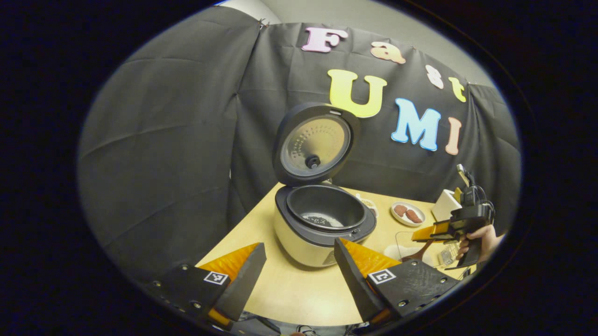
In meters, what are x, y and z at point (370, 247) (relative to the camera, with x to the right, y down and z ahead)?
(0.247, 0.299, 0.423)

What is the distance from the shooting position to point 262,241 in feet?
1.333

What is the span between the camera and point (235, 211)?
3.386ft

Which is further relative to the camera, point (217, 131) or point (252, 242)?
point (217, 131)

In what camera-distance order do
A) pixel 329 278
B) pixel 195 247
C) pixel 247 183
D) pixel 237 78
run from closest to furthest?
pixel 329 278, pixel 195 247, pixel 237 78, pixel 247 183

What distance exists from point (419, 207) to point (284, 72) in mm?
1279

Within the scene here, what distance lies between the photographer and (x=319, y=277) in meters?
0.297

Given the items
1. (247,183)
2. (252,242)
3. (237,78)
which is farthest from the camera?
(247,183)

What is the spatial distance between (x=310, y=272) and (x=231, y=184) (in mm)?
885

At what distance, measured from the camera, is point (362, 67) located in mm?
635

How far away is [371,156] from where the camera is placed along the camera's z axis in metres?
0.814

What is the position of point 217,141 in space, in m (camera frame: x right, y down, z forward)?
(-0.469, -0.197, 0.736)

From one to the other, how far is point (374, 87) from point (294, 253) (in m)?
0.981

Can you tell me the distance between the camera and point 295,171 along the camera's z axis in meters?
0.427

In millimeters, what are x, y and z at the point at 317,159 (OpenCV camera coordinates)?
(51, -44, 439)

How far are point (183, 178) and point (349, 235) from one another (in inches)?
29.49

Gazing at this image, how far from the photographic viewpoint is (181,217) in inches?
21.83

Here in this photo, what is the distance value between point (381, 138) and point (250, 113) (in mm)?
819

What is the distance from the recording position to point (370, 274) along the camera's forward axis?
0.065 metres

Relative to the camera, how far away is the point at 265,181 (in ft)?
3.185

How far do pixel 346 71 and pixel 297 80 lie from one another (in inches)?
12.24

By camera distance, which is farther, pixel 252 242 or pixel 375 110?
pixel 375 110
